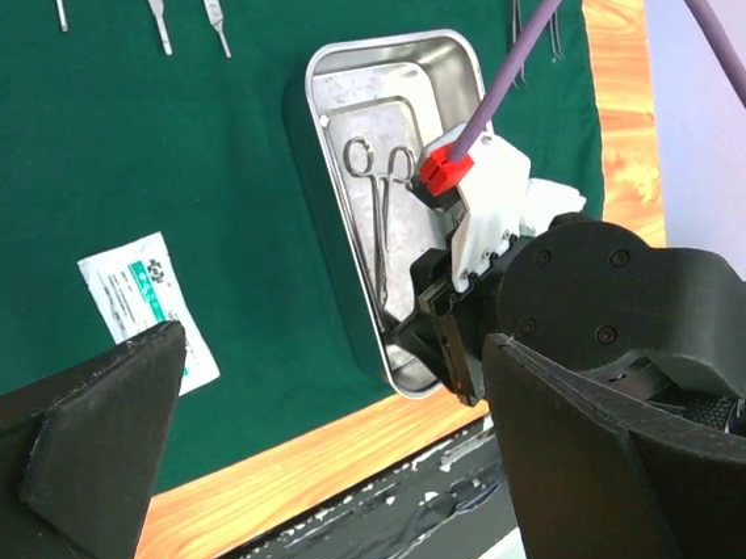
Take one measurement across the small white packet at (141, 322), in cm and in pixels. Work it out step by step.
Actual size ≈ 4.3 cm
Edge pixels: (112, 335), (184, 305)
Size in the image = sqrt((184 - 112)^2 + (335 - 305)^2) = 78 px
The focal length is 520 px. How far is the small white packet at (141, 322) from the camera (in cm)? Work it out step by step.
Depth = focal length * actual size / size in the image = 520 * 4.3 / 78 = 28.7 cm
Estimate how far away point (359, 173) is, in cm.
37.3
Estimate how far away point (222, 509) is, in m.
0.319
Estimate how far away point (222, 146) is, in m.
0.316
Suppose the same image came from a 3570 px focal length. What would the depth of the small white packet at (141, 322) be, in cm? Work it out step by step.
Depth = focal length * actual size / size in the image = 3570 * 4.3 / 78 = 196.8 cm
